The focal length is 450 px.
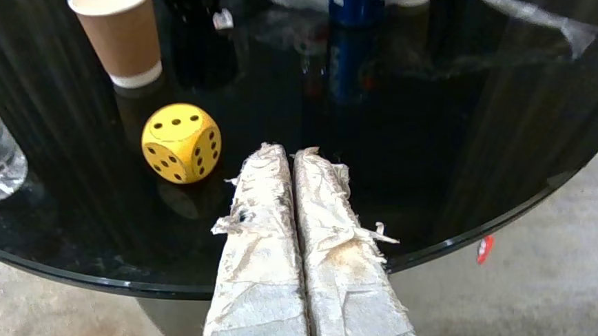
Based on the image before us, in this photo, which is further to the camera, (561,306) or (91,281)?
(561,306)

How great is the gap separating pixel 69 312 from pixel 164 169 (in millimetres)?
530

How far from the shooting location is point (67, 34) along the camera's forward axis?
539 millimetres

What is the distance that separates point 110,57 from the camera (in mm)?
435

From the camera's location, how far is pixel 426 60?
48.6cm

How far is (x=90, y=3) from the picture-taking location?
16.13 inches

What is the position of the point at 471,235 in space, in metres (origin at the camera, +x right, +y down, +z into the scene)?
(0.127, 0.050, 0.342)

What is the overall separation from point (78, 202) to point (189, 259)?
12.0 centimetres

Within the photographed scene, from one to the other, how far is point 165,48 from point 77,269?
0.955 ft

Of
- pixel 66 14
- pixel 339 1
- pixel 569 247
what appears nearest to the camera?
pixel 339 1

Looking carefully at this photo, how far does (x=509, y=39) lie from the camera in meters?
0.504

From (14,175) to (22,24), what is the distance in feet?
1.007

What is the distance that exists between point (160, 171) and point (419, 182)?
0.217m

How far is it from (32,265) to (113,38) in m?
0.225

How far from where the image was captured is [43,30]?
0.547 m

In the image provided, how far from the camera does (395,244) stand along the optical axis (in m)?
0.334

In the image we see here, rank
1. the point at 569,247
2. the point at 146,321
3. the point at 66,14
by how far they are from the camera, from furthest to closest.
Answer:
the point at 569,247, the point at 146,321, the point at 66,14

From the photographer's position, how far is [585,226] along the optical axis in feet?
2.798

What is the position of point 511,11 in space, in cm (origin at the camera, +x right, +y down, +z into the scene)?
(22.9, -17.0, 51.6)

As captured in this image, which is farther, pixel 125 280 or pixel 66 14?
pixel 66 14

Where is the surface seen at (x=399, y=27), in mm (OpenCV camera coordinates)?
(112, -160, 527)

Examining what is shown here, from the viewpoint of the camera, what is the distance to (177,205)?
0.357 metres
